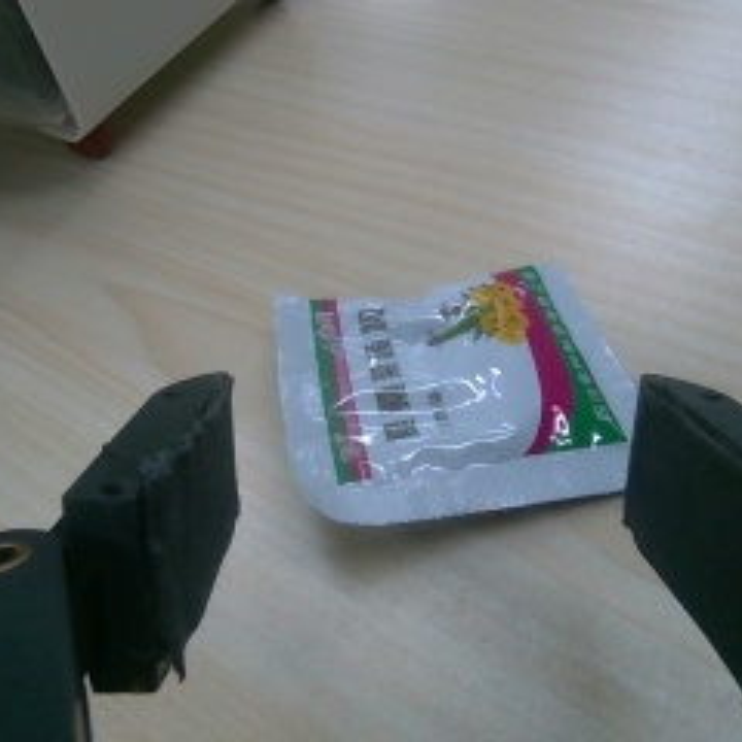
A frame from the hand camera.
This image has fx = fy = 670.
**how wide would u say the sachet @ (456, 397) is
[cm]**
approximately 8.2cm

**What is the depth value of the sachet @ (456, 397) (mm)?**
approximately 153mm

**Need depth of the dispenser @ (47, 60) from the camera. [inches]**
approximately 7.7in

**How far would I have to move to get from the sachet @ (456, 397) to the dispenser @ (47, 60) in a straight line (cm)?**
approximately 15.6cm

